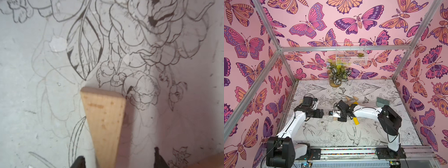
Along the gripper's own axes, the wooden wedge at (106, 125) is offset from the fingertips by 0.3 inches left, 1.0 inches up and 0.2 inches forward.
